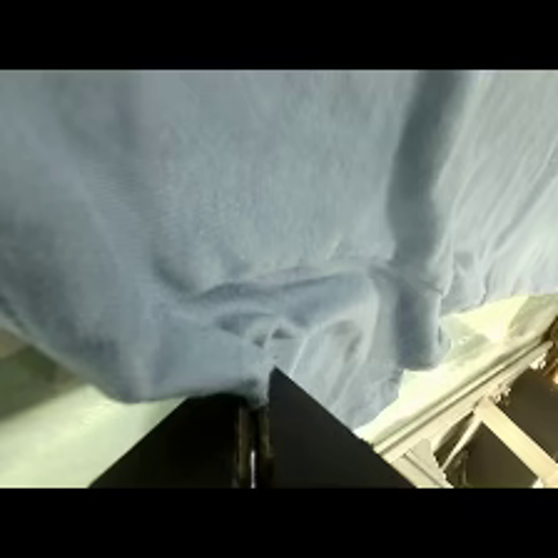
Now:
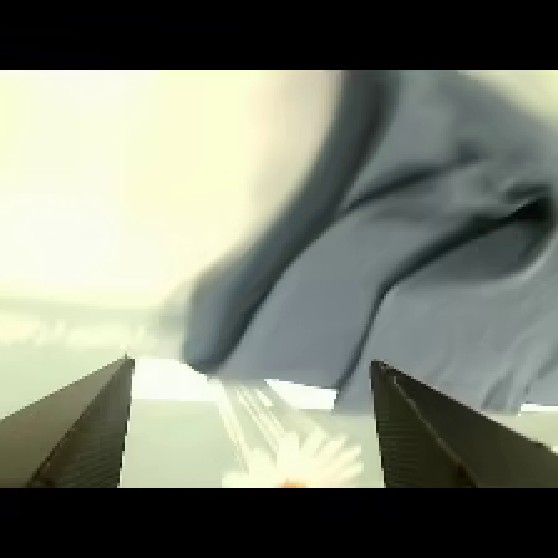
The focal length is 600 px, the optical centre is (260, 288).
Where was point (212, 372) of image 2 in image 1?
out of view
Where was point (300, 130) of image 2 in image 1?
out of view
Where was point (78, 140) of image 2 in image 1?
out of view
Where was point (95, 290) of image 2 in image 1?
out of view
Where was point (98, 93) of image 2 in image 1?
out of view
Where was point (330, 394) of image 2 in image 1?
out of view
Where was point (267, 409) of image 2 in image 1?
out of view
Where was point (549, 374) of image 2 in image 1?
out of view
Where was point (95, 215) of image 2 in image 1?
out of view
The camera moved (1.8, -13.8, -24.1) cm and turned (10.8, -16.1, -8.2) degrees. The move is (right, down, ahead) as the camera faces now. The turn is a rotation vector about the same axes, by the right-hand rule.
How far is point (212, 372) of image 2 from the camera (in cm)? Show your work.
Match in image 1: out of view, so can't triangulate
Estimated depth ~ 28.1 cm
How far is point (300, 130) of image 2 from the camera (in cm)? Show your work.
Match in image 1: out of view, so can't triangulate
Estimated depth ~ 23.7 cm
